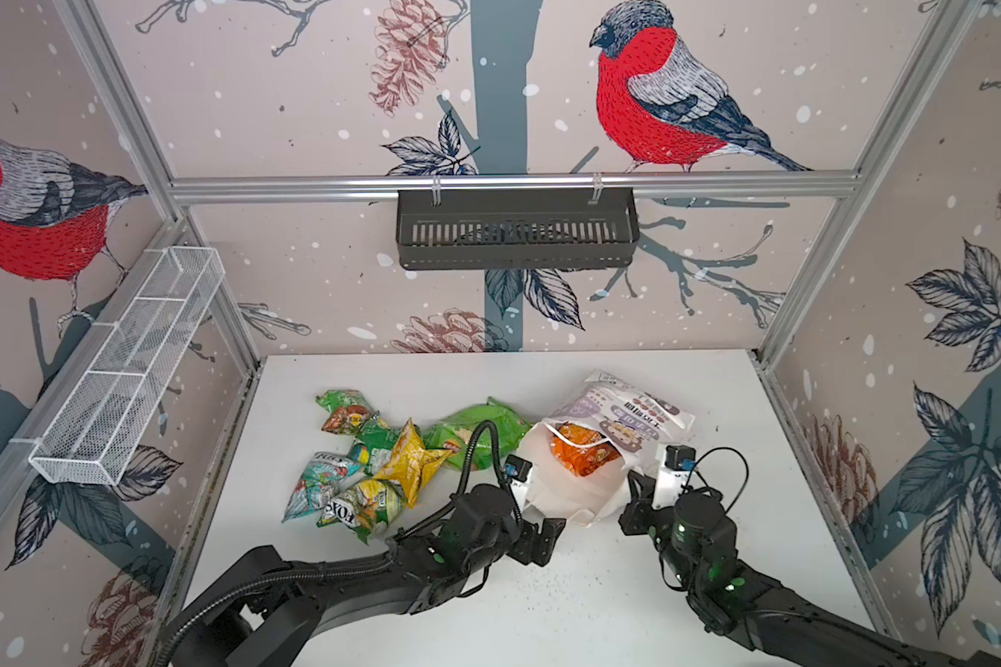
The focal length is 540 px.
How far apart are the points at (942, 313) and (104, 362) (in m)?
1.177
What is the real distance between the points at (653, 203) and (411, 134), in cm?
45.4
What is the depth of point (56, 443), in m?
0.668
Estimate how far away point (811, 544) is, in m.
0.940
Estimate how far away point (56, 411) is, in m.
0.669
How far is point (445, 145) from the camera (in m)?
0.924
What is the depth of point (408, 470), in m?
0.935
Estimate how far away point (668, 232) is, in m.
1.039
